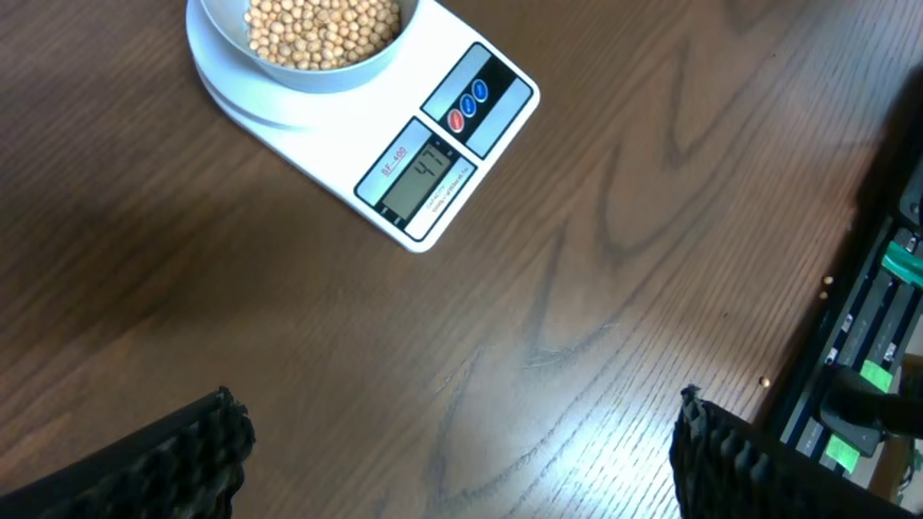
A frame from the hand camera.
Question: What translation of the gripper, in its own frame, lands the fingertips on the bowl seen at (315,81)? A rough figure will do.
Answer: 82 mm to the left / 47 mm up / 203 mm forward.

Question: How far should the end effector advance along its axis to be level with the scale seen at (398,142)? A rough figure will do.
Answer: Approx. 240 mm.

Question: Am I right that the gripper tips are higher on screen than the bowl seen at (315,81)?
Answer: No.

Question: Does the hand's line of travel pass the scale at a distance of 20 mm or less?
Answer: No.

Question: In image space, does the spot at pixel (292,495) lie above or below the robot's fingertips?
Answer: Below.

